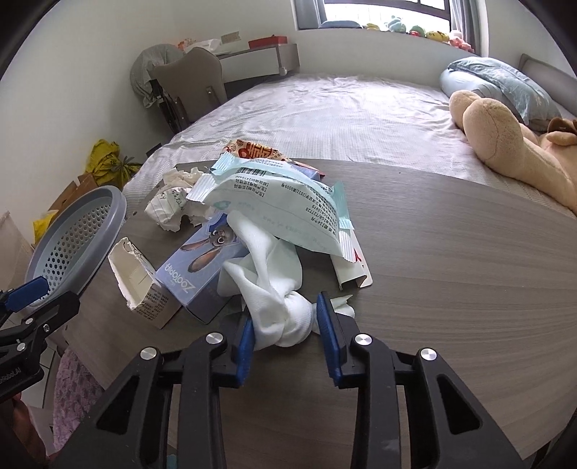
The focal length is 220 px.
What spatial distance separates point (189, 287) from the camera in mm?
124

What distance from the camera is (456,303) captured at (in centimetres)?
12.0

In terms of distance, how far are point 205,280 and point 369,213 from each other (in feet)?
0.475

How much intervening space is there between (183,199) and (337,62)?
5.390 ft

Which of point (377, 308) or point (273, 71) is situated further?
point (273, 71)

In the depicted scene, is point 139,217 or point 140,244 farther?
point 139,217

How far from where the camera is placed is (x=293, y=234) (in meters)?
0.132

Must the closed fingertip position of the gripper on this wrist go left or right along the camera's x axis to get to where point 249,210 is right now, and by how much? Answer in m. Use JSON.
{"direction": "left", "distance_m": 0.024}

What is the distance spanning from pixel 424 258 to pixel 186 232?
0.216 metres

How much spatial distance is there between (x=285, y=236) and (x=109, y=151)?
4.760 feet

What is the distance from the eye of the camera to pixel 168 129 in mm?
1440

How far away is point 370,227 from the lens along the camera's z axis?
0.580ft

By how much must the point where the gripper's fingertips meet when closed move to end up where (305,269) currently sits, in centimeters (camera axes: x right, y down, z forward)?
(1.1, -1.6, 3.1)

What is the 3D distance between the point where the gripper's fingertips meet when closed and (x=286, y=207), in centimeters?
5.6

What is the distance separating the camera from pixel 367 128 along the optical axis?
515 millimetres

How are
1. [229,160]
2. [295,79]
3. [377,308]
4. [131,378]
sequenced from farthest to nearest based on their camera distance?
[295,79]
[229,160]
[377,308]
[131,378]

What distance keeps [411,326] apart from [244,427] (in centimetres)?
12.0

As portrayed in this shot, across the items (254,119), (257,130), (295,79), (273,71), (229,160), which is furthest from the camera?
(295,79)

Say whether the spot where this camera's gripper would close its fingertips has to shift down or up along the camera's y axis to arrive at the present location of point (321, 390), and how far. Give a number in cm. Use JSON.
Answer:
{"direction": "down", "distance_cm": 4.8}

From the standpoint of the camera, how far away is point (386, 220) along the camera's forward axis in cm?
17.9

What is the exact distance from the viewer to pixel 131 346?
5.14 inches

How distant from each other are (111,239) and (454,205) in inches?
15.64

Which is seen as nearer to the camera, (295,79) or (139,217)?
(139,217)

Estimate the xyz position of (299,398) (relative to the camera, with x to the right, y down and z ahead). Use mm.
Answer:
(6, 89, 103)

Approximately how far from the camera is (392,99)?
0.743 m

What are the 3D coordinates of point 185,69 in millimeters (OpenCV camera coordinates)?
(-568, -941, 839)

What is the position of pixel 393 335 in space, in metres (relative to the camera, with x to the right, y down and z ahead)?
(0.065, 0.058, 0.118)
